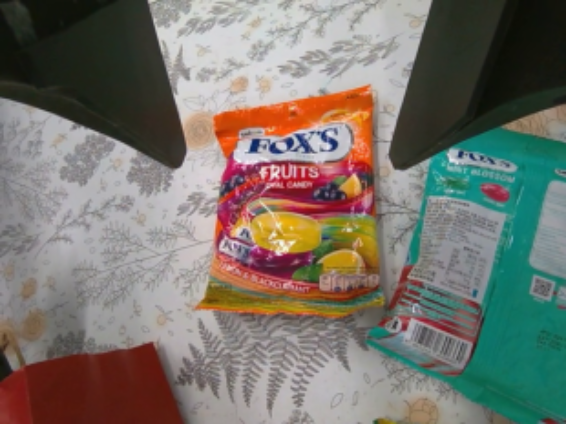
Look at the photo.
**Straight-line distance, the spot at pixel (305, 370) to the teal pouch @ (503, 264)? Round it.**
15 centimeters.

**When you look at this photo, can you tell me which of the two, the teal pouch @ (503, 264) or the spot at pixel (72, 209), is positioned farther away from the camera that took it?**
The spot at pixel (72, 209).

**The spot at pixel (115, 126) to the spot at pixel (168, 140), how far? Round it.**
4 centimeters.

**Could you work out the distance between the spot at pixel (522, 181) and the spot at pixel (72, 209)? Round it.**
40 centimeters.

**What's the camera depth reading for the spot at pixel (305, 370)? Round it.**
25 centimeters.

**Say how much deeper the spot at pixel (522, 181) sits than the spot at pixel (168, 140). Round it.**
9 centimeters.

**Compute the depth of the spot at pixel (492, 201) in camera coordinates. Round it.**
22 centimeters.

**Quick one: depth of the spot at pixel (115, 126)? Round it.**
9 centimeters.

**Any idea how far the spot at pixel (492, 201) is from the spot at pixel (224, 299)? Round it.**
20 centimeters.

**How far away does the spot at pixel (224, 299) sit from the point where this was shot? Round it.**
26 centimeters.

